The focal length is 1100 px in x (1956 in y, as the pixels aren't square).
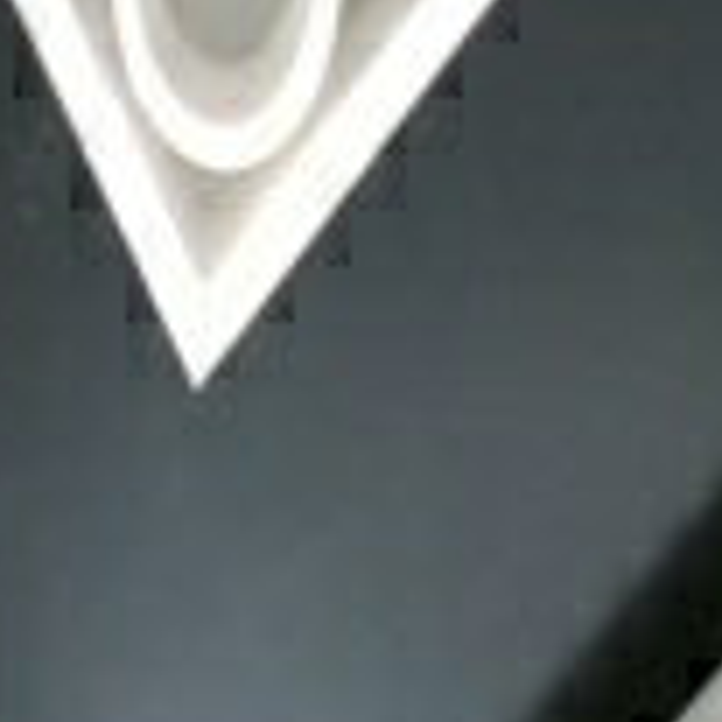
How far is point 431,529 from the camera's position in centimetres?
20.0

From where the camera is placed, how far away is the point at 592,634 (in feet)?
0.684

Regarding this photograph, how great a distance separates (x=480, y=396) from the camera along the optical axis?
19.7 centimetres

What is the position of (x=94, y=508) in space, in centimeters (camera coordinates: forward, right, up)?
(18.9, -4.6, -1.4)

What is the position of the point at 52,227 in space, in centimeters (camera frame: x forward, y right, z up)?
(18.0, -5.1, 1.2)

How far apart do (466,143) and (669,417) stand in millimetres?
47

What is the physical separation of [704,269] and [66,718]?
0.397ft

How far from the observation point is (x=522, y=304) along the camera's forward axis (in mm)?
196

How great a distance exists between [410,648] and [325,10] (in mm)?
76

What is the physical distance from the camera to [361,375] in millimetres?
193

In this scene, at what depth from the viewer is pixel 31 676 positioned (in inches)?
7.59

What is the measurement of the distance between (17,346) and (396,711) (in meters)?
0.078

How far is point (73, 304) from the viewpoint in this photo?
0.599 feet

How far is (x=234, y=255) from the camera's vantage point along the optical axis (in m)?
0.160

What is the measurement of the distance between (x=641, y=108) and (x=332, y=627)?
0.242ft

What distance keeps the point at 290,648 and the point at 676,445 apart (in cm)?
7.2

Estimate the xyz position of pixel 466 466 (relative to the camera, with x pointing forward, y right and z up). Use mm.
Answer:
(199, 18, -10)

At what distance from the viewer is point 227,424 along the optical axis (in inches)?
7.49
